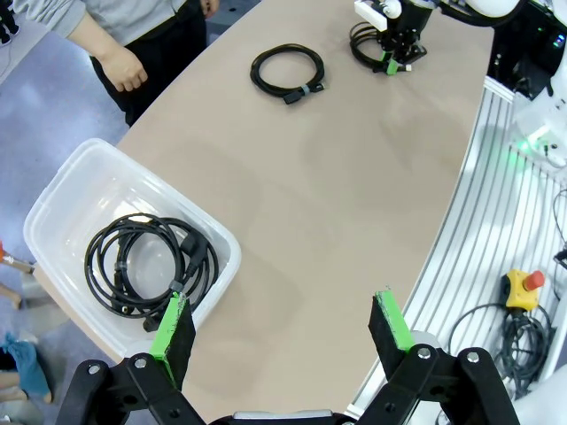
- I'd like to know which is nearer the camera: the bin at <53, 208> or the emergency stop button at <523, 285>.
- The bin
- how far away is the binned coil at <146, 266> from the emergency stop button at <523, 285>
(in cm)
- 73.5 cm
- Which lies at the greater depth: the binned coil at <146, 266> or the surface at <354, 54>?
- The surface at <354, 54>
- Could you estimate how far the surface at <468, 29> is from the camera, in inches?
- 26.8 in
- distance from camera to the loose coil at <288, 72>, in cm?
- 61.3 cm
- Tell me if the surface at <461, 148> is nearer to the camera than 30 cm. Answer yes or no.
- No
